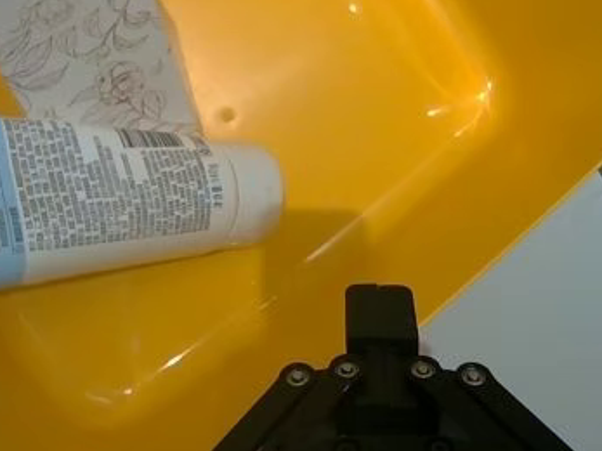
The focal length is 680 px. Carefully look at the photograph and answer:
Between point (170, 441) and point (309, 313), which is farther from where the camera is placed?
point (309, 313)

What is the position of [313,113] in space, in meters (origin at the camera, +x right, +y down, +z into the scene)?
(0.006, -0.058, 0.348)

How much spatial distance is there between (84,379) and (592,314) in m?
0.270

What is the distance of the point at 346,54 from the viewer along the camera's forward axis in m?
0.351

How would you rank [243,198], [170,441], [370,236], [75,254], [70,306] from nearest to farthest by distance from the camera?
[75,254] → [243,198] → [170,441] → [70,306] → [370,236]

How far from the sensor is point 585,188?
1.234 ft

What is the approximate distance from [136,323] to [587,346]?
0.801 feet

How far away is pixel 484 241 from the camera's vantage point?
0.258 metres

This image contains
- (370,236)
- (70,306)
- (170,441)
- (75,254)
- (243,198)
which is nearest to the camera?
(75,254)

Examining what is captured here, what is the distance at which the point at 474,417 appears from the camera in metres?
0.135

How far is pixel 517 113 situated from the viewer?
351 millimetres

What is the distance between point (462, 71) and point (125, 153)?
20.3 centimetres

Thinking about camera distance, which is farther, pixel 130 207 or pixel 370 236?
pixel 370 236

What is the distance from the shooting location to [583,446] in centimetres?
38.5

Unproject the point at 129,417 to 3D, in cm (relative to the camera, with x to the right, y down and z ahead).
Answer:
(-7.8, 8.7, 32.5)

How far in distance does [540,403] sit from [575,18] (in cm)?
20.9

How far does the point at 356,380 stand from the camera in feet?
0.478

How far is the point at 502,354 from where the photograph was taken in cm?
37.2

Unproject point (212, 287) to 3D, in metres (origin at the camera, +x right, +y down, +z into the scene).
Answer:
(-0.042, 0.029, 0.338)

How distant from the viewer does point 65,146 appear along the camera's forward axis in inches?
8.96

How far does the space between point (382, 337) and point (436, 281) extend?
0.364 feet

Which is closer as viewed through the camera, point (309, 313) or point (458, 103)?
point (309, 313)

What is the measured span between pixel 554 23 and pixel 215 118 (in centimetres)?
16.9
